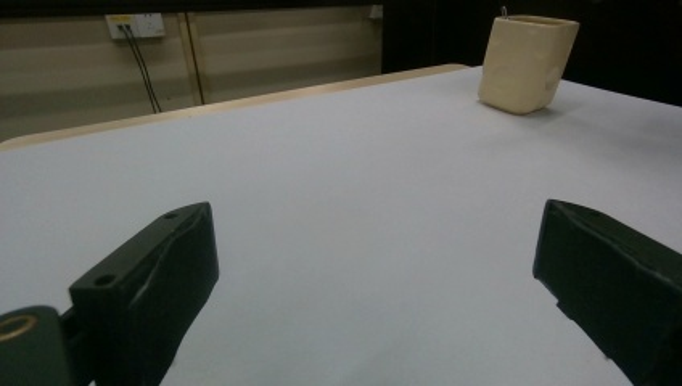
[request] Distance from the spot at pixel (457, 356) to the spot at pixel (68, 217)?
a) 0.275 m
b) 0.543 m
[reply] a
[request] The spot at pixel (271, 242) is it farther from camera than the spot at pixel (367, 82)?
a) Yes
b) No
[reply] b
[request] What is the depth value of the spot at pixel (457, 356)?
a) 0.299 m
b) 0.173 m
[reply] b
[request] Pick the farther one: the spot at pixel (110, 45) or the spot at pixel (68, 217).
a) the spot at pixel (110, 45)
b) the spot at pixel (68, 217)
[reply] a
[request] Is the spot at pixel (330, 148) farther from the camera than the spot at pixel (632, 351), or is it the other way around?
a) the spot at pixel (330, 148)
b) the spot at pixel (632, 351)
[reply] a
